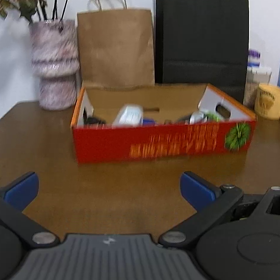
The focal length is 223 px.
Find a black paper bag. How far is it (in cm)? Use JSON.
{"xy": [202, 36], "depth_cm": 51.4}
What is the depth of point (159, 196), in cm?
28.7
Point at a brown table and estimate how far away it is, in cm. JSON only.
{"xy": [57, 146], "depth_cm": 42.1}
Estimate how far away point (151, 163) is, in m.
0.362
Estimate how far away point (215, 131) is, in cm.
34.6
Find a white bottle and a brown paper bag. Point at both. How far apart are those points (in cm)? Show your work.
White bottle: pixel (131, 115), depth ≈ 38.3 cm
Brown paper bag: pixel (116, 48), depth ≈ 57.9 cm
Offset in the image plane ≈ 18.5 cm
Depth offset = 57.9 - 38.3 = 19.6 cm
Distance = √(offset in the image plane² + depth offset²) = √(18.5² + 19.6²) = 27.0 cm
